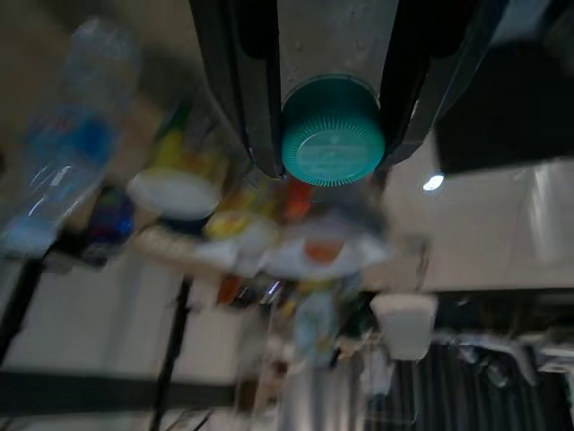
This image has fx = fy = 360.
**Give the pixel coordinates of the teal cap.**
x=333, y=129

